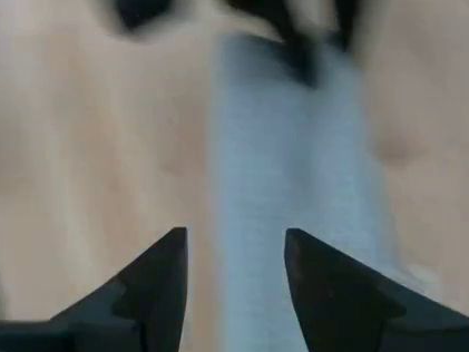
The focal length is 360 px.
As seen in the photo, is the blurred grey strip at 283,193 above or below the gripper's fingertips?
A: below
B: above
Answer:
B
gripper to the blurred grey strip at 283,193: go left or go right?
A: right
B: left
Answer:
A
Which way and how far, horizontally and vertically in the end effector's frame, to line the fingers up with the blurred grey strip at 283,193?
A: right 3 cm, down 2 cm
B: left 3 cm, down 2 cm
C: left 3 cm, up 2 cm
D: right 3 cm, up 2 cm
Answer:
A
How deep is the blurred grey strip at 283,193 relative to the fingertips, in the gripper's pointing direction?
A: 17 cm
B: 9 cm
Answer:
B
